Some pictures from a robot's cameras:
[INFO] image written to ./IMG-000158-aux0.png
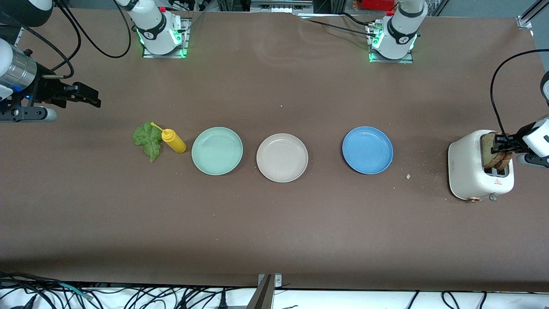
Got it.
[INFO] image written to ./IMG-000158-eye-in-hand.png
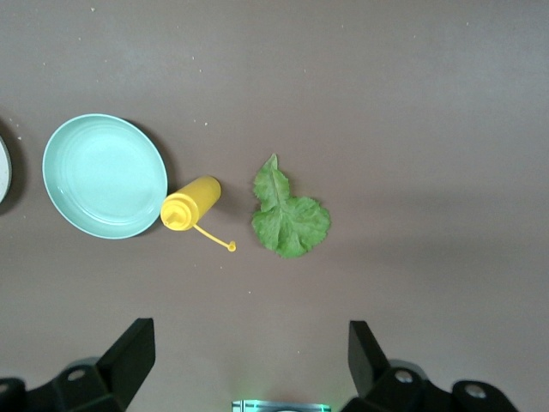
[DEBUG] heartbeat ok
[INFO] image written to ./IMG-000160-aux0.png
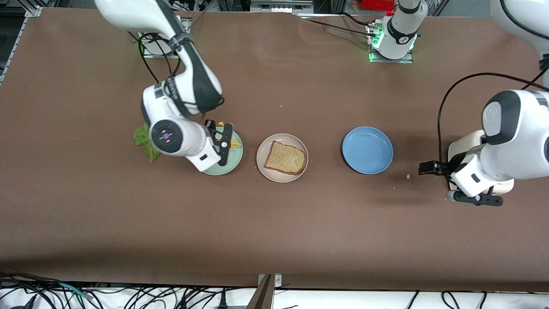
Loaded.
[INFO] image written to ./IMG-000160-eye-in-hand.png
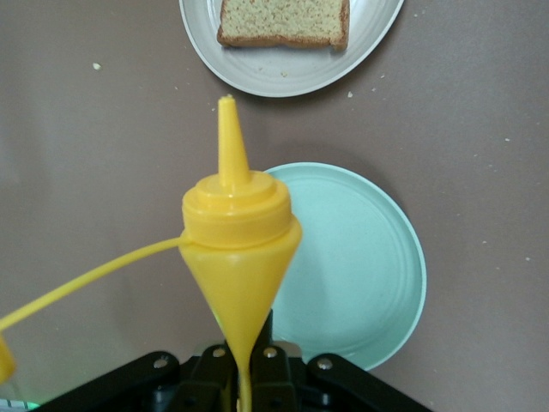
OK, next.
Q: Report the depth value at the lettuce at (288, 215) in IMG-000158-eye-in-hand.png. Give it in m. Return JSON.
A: {"result_m": 0.533}
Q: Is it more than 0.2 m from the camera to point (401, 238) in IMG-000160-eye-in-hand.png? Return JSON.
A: {"result": true}
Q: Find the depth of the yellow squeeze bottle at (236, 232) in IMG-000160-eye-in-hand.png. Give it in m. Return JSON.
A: {"result_m": 0.099}
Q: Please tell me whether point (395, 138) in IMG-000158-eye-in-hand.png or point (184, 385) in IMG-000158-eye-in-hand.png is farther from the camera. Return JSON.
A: {"result": "point (184, 385) in IMG-000158-eye-in-hand.png"}
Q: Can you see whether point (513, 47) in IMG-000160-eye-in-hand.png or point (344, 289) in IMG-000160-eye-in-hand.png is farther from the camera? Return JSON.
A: {"result": "point (344, 289) in IMG-000160-eye-in-hand.png"}
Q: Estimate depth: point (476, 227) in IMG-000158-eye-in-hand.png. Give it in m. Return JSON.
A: {"result_m": 0.535}
